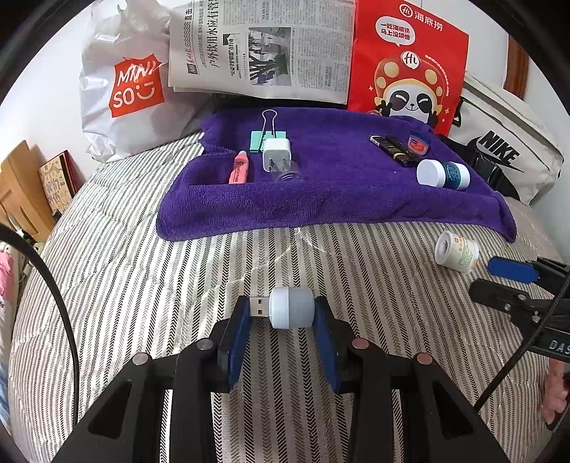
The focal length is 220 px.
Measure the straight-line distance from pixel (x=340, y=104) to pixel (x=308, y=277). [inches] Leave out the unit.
11.6
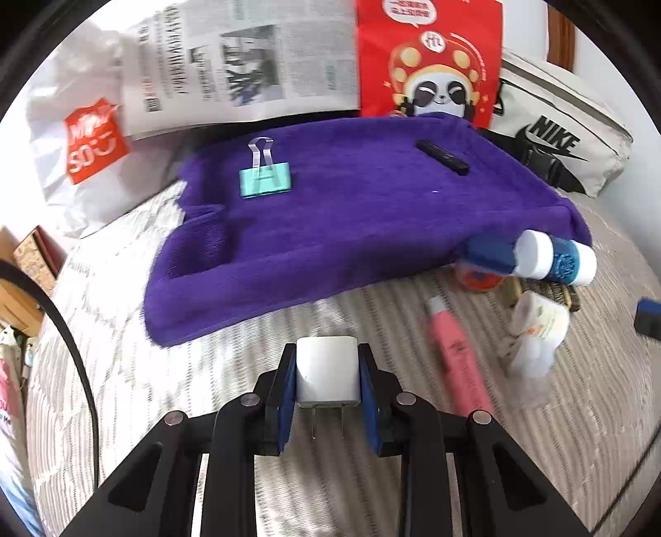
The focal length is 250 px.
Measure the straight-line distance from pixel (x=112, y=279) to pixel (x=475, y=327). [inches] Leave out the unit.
11.5
